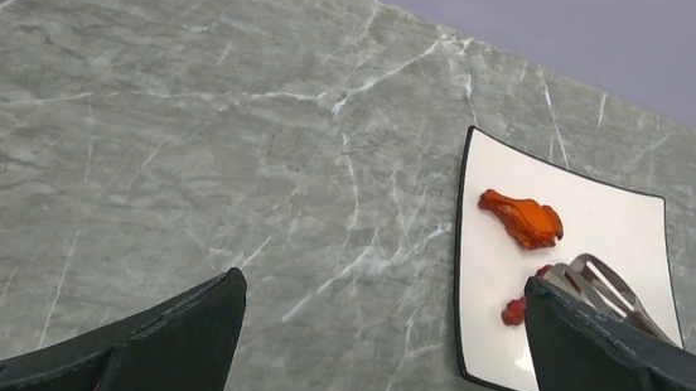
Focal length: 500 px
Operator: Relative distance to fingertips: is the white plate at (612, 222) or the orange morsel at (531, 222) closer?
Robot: The orange morsel.
